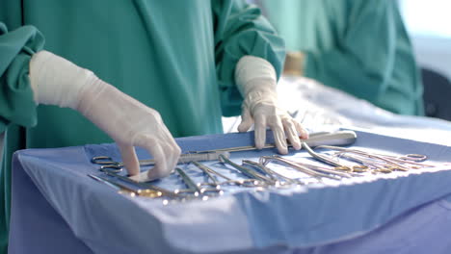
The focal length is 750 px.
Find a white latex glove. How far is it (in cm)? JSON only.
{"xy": [106, 111], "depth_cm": 107.7}
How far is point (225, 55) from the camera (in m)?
1.502
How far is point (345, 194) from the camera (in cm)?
92.8
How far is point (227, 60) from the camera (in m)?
1.502
